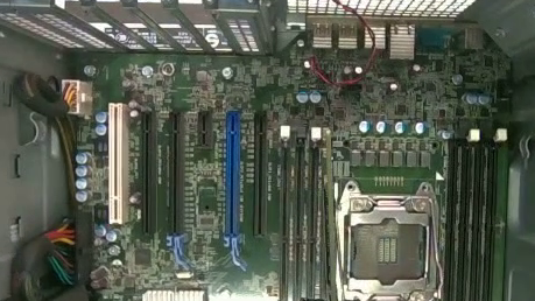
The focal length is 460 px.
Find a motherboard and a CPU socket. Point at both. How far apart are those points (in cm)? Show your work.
Motherboard: at (248, 186), depth ≈ 34.3 cm
CPU socket: at (391, 267), depth ≈ 34.7 cm
Difference across the image ≈ 12.3 cm
Depth difference = 34.7 - 34.3 = 0.4 cm
Straight-line distance = √(difference across the image² + depth difference²) = √(12.3² + 0.4²) = 12.3 cm
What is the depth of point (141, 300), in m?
0.345
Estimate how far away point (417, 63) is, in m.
0.343
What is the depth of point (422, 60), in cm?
34.3
